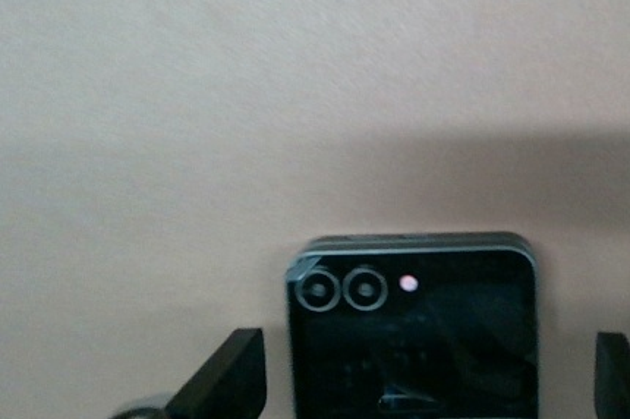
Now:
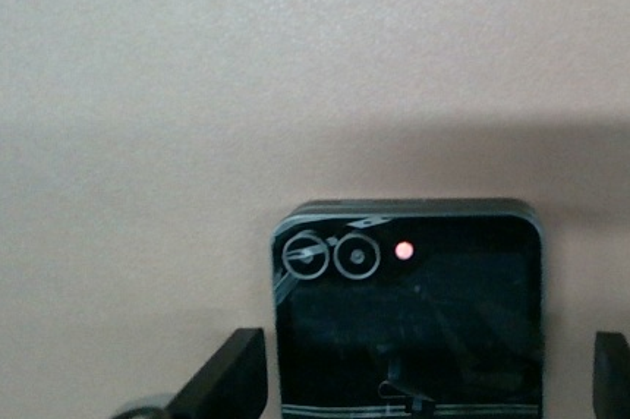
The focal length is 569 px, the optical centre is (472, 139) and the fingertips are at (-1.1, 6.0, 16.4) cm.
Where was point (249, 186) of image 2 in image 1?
[257, 202]
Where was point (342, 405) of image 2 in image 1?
out of view
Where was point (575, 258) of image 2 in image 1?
[572, 261]
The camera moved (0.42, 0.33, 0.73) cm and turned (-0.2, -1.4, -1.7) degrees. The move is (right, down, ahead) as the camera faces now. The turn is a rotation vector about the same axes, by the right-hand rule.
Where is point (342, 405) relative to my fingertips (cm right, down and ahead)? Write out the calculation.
Same point in image 1: out of view, so can't triangulate
Depth: about 15.1 cm
Right of the camera = (x - centre x) * depth / focal length = (342 - 472) * 15.1 / 569 = -3.4 cm
Down from the camera = (y - centre y) * depth / focal length = (405 - 139) * 15.1 / 569 = 7.1 cm
From the fingertips = (right, down, depth) - fingertips = (-3.4, 7.1, 15.1) - (-1.1, 6.0, 16.4) = (-2.3, 1.1, -1.3) cm
Between the fingers? maybe
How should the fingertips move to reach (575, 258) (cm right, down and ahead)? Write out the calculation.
Same point in image 1: (572, 261)
Lens distortion: small
Corrected for the turn = (572, 261) rotated by (0.2, 1.4, 1.7) degrees = (583, 263)
Disparity in x = 583 - 575 = 8 px, too small to triangulate
Depth: about 16.1 cm
Right of the camera = (x - centre x) * depth / focal length = (575 - 472) * 16.1 / 569 = 2.9 cm
Down from the camera = (y - centre y) * depth / focal length = (258 - 139) * 16.1 / 569 = 3.4 cm
From the fingertips = (right, down, depth) - fingertips = (2.9, 3.4, 16.1) - (-1.1, 6.0, 16.4) = (4.0, -2.6, -0.3) cm
Between the fingers? no
